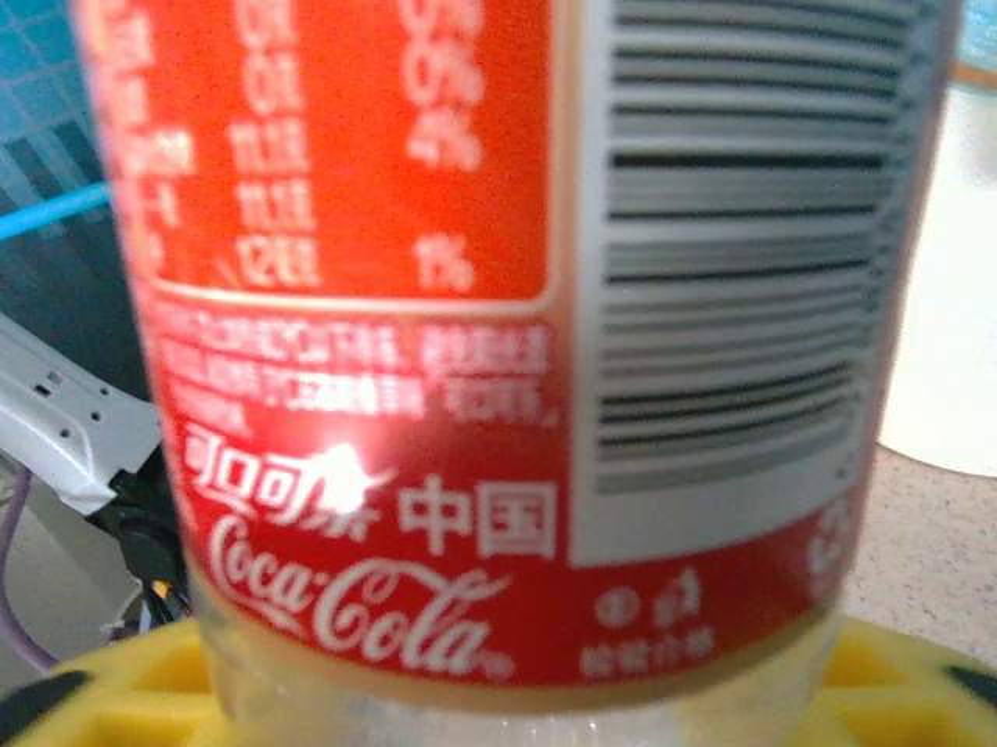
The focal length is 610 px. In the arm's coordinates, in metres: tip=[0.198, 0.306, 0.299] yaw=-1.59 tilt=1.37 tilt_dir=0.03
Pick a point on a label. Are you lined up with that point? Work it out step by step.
Label: pixel (514, 288)
Where the gripper would land if lowered vertically: (509, 606)
Offset right in the picture: about 0.013 m
Offset up in the picture: about -0.010 m, ignoring height (the point only appears above the landing spot because of the viewpoint)
Picture right, in the arm's axes = (cos(yaw), sin(yaw)) = (cos(-1.59), sin(-1.59)) = (-0.019, -1.000)
Picture up, in the arm's axes = (-sin(yaw), cos(yaw)) = (1.000, -0.019)
Move = offset right * picture right + offset up * picture up = 0.013 * (-0.019, -1.000) + (-0.010) * (1.000, -0.019) = (-0.010, -0.013) m
Target = tip + move = (0.198, 0.306) + (-0.010, -0.013) = (0.188, 0.293) m
Distance to move = sqrt((-0.010)^2 + (-0.013)^2) = 0.016 m
Lined up (within 0.02 m)? 0.016 < 0.02, so yes
